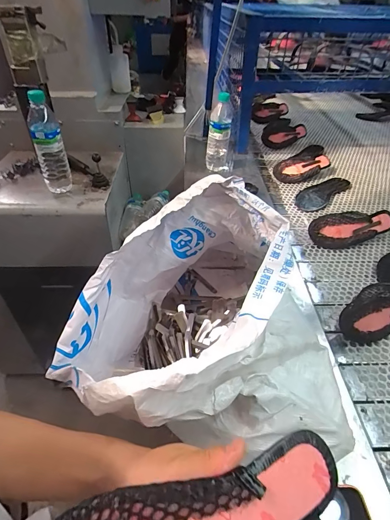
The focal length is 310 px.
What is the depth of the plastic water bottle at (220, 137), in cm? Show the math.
Edge pixels: (221, 91), (216, 172)
Actual size ≈ 25.1 cm
Size in the image = √((221 − 216)² + (172 − 91)²) = 81 px
Distance from the camera = focal length × actual size / size in the image = 310 × 25.1 / 81 = 96.1 cm
